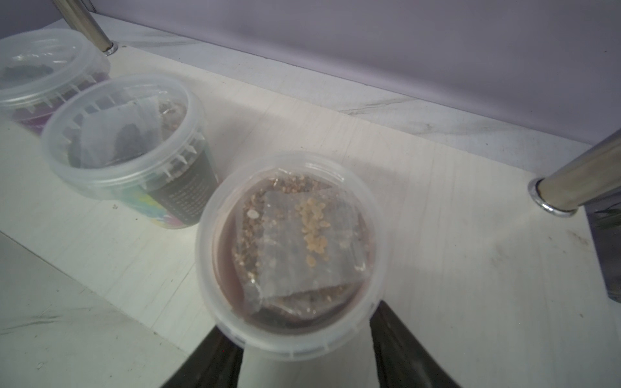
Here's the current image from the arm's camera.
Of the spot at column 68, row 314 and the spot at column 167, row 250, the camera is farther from the spot at column 68, row 314.
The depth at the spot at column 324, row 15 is 32 centimetres.
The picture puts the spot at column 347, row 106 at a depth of 31 centimetres.
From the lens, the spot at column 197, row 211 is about 14 centimetres away.
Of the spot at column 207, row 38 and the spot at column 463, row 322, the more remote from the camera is the spot at column 207, row 38.
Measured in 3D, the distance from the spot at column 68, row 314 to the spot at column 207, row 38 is 45 centimetres.
